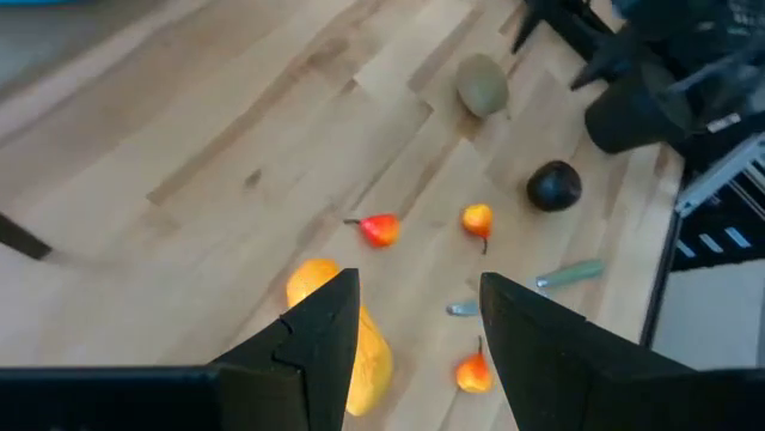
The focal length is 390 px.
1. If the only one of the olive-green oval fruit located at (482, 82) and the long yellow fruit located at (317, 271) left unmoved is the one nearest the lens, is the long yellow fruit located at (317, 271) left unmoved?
Yes
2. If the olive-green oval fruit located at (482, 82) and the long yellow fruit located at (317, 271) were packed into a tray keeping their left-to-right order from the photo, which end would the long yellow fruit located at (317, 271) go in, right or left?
Left
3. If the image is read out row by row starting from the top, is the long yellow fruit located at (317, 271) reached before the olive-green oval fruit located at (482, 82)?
No
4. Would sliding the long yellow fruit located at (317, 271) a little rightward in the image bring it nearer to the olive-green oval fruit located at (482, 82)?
Yes
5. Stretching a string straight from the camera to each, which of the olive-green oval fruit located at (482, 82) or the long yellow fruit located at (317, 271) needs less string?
The long yellow fruit
